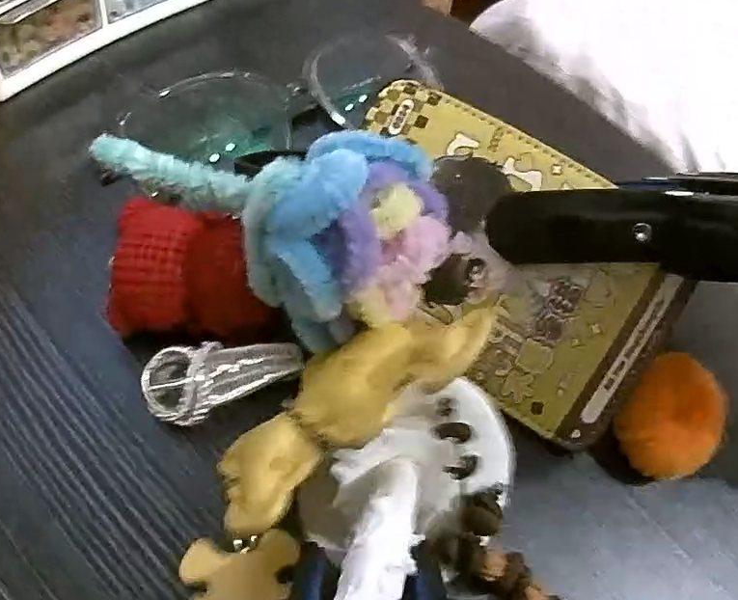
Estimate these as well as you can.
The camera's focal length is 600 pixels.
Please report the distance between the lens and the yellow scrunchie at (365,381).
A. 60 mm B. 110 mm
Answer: B
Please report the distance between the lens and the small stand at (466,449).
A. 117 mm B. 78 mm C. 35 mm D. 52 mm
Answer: A
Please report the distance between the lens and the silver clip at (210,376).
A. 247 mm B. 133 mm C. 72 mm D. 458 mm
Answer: B
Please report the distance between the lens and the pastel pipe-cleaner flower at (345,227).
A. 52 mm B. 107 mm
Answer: B
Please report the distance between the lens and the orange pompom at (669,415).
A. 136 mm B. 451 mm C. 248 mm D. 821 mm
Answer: A
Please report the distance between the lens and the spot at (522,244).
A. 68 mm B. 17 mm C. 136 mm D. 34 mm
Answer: C
